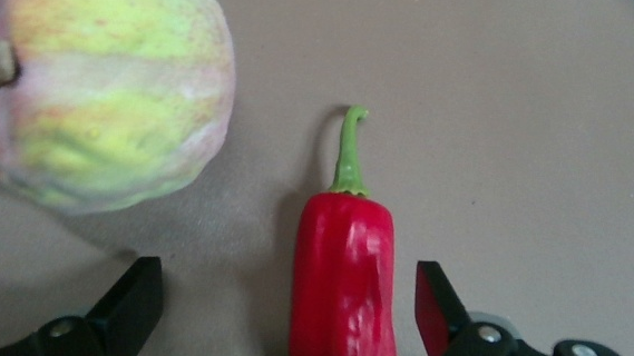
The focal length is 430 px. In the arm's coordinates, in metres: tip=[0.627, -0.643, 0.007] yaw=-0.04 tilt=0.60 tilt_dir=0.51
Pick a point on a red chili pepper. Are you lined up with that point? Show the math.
Red chili pepper: at (341, 340)
Going straight down, the gripper lands at: (289, 285)
Offset right in the picture ≈ 0.008 m
Offset up in the picture ≈ -0.016 m
Picture right, in the arm's axes = (cos(yaw), sin(yaw)) = (cos(-0.04), sin(-0.04)) = (0.999, -0.040)
Picture up, in the arm's axes = (-sin(yaw), cos(yaw)) = (0.040, 0.999)
Move = offset right × picture right + offset up × picture up = 0.008 × (0.999, -0.040) + (-0.016) × (0.040, 0.999) = (0.007, -0.016) m
New position = tip + move = (0.627, -0.643) + (0.007, -0.016) = (0.634, -0.659) m
Length of the move = √(0.007² + (-0.016)²) = 0.017 m
Lined up (within 0.02 m)? 0.017 < 0.02, so yes
